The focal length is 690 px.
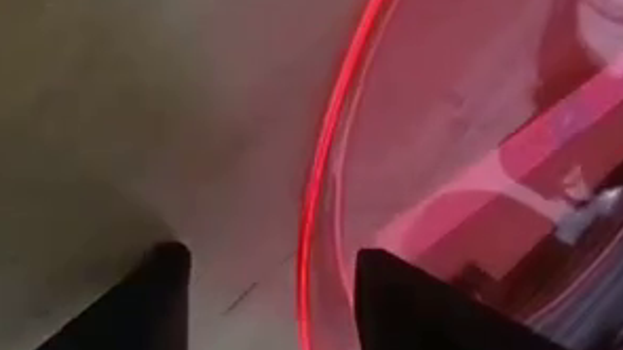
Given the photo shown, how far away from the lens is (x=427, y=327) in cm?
8.0

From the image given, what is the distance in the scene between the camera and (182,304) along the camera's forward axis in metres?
0.093

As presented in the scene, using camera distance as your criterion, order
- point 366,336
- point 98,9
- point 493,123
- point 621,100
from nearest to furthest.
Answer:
point 98,9 → point 366,336 → point 493,123 → point 621,100

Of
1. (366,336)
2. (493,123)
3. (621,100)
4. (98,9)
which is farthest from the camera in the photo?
(621,100)

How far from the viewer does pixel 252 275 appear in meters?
0.119

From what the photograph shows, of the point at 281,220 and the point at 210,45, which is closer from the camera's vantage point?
the point at 210,45

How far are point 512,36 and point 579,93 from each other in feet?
0.104

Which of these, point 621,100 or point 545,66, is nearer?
point 545,66

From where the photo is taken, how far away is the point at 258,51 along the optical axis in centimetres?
9.8

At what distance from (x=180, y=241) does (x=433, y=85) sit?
0.055m

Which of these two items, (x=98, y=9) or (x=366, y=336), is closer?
(x=98, y=9)

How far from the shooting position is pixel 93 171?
0.089 meters

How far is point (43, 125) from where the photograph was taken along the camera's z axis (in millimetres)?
81

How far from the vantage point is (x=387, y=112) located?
12.3 cm

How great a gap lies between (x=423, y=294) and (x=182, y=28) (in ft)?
0.150

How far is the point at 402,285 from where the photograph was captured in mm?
90

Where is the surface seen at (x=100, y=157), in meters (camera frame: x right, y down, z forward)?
(-0.028, -0.002, 0.089)

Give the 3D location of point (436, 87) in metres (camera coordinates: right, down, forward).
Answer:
(0.022, -0.016, 0.130)

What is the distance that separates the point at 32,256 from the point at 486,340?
58 millimetres

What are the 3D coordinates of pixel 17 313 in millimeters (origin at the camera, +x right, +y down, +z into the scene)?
(-42, 20, 93)

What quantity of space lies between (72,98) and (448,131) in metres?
0.078

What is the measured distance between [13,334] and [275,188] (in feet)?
0.151

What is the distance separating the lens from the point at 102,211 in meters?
0.092
